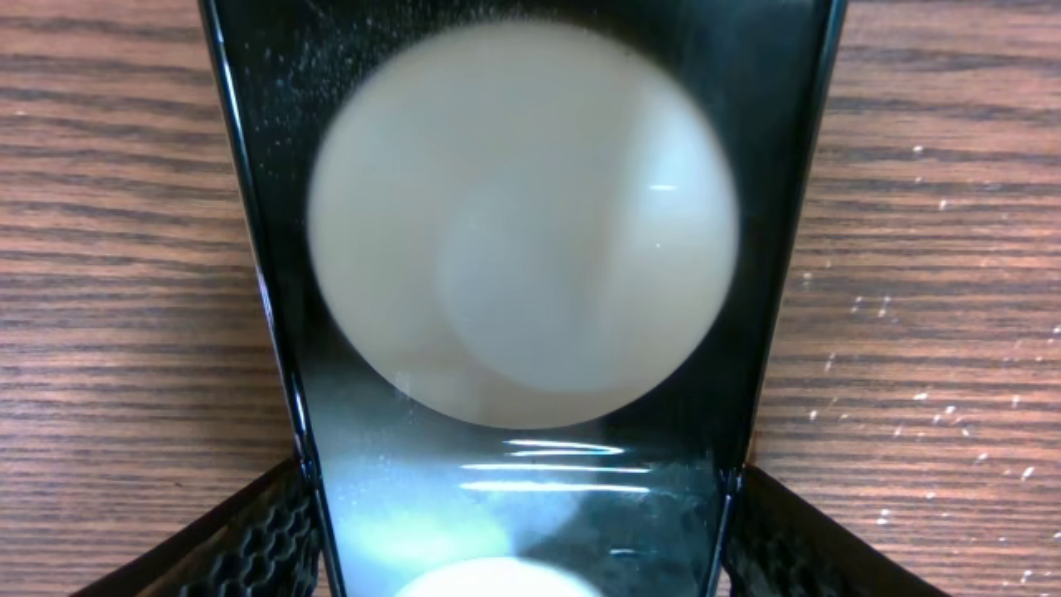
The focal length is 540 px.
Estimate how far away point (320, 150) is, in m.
0.07
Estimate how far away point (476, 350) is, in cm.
7.9
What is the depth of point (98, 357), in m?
0.09
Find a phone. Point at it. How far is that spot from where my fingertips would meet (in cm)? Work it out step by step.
Where the fingertips would meet: at (526, 490), depth: about 9.5 cm
Phone: at (581, 499), depth: about 9.2 cm
Forward = object depth - fingertip depth = 9.2 - 9.5 = -0.3 cm
Right of the fingertips: about 0.9 cm
Down from the fingertips: about 0.1 cm
Distance = sqrt(forward^2 + right^2 + down^2) = sqrt((-0.3)^2 + 0.9^2 + 0.1^2) = 1.0 cm
